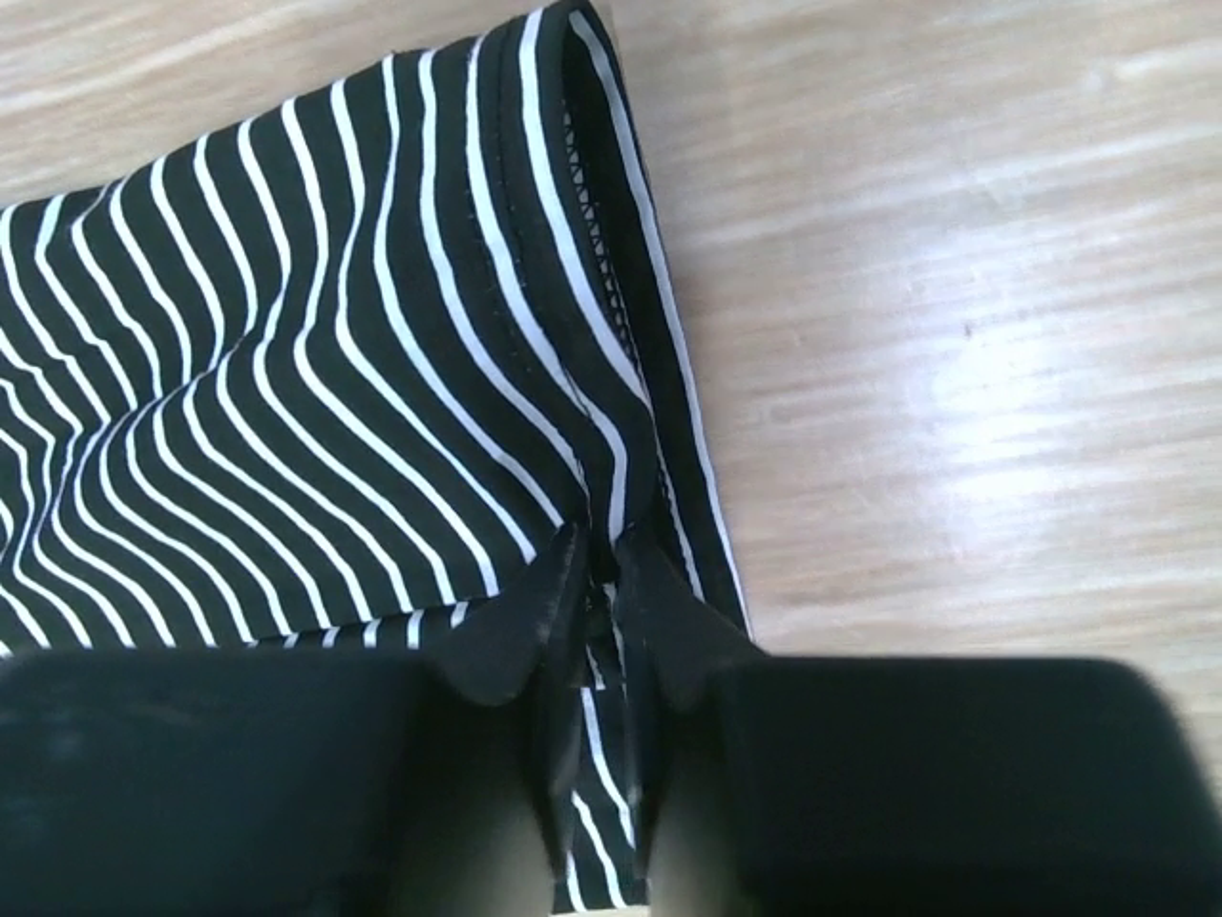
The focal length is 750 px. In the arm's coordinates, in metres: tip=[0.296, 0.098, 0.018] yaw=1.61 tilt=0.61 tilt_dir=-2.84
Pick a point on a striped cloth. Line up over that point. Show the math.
Striped cloth: at (325, 362)
Where the gripper would land: (599, 547)
Error right in the image ≈ -0.057 m
Error up in the image ≈ 0.035 m
Image right, in the arm's axes = (cos(yaw), sin(yaw)) = (cos(1.61), sin(1.61)) = (-0.039, 0.999)
Image up, in the arm's axes = (-sin(yaw), cos(yaw)) = (-0.999, -0.039)
Move = error right × image right + error up × image up = -0.057 × (-0.039, 0.999) + 0.035 × (-0.999, -0.039) = (-0.033, -0.058) m
Goal = tip + move = (0.296, 0.098) + (-0.033, -0.058) = (0.263, 0.040) m
Distance to move = √((-0.033)² + (-0.058)²) = 0.067 m
Lined up before the move (within 0.02 m)? 0.067 ≥ 0.02, so no
